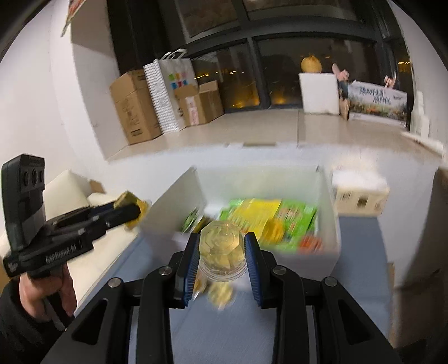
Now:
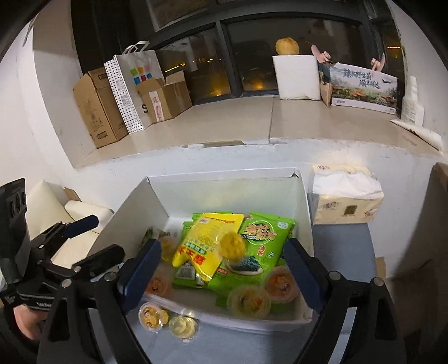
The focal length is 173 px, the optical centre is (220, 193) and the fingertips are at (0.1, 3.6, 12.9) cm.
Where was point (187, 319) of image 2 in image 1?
[224, 287]
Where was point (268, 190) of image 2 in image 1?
[297, 182]
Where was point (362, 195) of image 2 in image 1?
[371, 189]
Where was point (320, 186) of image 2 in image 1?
[337, 180]
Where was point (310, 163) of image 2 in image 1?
[330, 164]
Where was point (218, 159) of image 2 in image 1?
[255, 157]
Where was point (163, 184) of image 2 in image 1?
[209, 173]
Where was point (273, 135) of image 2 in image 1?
[300, 140]
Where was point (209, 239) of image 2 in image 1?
[252, 217]
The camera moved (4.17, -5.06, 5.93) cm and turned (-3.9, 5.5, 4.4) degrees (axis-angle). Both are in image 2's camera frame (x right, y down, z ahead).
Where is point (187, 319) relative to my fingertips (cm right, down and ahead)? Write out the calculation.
In image 1: (224, 287)
Lens distortion: too large to triangulate
Depth by eye ≈ 18.7 cm
Right of the camera ≈ -4.5 cm
Down from the camera ≈ 17.2 cm
From the fingertips = (right, down, depth) − fingertips = (-4.5, 17.2, 18.7) − (0.1, 3.6, 12.9) = (-4.6, 13.6, 5.8) cm
Between the fingers? no
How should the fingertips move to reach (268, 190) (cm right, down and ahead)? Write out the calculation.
In image 1: (297, 182)
Lens distortion: too large to triangulate
Depth by eye ≈ 26.8 cm
Right of the camera ≈ 7.7 cm
Down from the camera ≈ -0.5 cm
From the fingertips = (right, down, depth) − fingertips = (7.7, -0.5, 26.8) − (0.1, 3.6, 12.9) = (7.6, -4.1, 13.9) cm
Between the fingers? no
